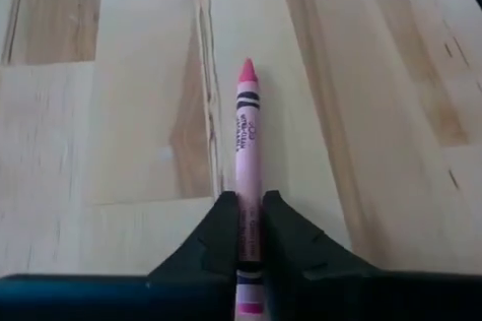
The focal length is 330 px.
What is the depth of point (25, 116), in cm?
9.8
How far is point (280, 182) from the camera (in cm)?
9.0
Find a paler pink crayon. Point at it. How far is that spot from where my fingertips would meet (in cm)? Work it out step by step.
Where the fingertips would meet: at (246, 211), depth ~ 11.0 cm
Paler pink crayon: at (249, 178), depth ~ 8.7 cm
Forward = object depth - fingertip depth = 8.7 - 11.0 = -2.3 cm
Right of the fingertips ~ -0.1 cm
Down from the fingertips ~ -1.3 cm
Straight-line distance = sqrt(forward**2 + right**2 + down**2) = sqrt((-2.3)**2 + (-0.1)**2 + (-1.3)**2) = 2.6 cm
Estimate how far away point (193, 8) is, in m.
0.11
